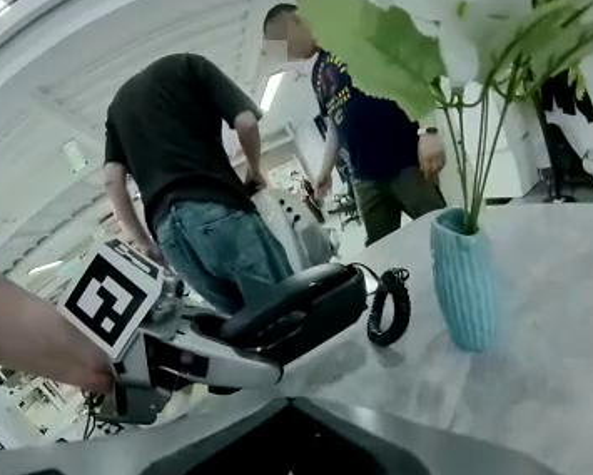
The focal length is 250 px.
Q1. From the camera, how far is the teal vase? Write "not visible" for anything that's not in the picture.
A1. around 16.3 cm

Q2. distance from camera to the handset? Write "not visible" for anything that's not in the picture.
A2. around 20.4 cm

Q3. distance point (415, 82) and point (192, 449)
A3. around 14.5 cm

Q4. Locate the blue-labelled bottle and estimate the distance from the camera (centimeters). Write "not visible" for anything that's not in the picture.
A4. not visible

